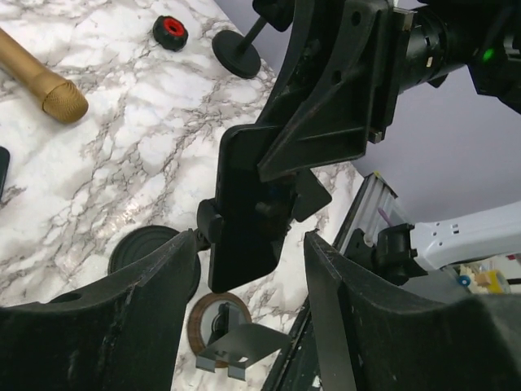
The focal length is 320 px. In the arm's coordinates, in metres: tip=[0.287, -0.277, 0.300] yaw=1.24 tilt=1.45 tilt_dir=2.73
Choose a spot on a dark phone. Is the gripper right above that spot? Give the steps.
Dark phone: pixel (248, 248)
Spot straight below the gripper: (113, 326)
Error right in the picture ≈ 0.052 m
Error up in the picture ≈ 0.038 m
Picture right, in the arm's axes = (cos(yaw), sin(yaw)) = (cos(1.24), sin(1.24)) = (0.325, 0.946)
Picture up, in the arm's axes = (-sin(yaw), cos(yaw)) = (-0.946, 0.325)
Move = error right × picture right + error up × picture up = 0.052 × (0.325, 0.946) + 0.038 × (-0.946, 0.325) = (-0.019, 0.062) m
Target = tip + move = (0.287, -0.277) + (-0.019, 0.062) = (0.268, -0.215) m
Length of the move = √((-0.019)² + 0.062²) = 0.065 m
Lined up (within 0.02 m)? 0.065 ≥ 0.02, so no
